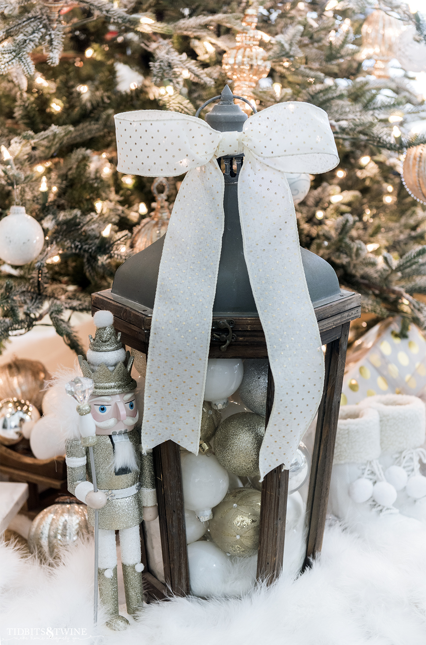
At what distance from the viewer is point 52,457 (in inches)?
45.4

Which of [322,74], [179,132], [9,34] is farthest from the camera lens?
[322,74]

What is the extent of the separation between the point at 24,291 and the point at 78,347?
182 mm

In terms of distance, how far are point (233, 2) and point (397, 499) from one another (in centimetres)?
120

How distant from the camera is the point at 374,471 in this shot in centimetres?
104

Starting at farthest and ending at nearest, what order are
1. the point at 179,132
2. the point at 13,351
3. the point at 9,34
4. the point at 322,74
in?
the point at 13,351 → the point at 322,74 → the point at 9,34 → the point at 179,132

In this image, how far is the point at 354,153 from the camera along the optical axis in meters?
1.51

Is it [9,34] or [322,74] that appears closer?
[9,34]

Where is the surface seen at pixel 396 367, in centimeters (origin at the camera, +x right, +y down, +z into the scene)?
(49, 12, 134)

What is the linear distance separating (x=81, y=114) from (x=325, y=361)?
89cm

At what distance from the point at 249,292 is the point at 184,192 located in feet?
0.55

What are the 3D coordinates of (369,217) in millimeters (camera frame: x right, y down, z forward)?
(485, -325, 1550)

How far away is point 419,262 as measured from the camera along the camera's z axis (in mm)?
1266

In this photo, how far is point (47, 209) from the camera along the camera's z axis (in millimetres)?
1128

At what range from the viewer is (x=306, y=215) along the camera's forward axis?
1401mm

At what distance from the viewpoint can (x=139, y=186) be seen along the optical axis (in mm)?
1414

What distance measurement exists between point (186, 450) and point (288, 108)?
508 millimetres

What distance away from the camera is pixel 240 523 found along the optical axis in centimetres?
77

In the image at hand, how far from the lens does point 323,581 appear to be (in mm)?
840

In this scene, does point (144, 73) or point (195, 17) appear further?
point (144, 73)

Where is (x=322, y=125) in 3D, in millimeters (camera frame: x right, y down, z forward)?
(141, -255, 646)

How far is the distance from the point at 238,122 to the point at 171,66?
0.46 metres

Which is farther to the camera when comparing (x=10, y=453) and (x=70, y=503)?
(x=10, y=453)
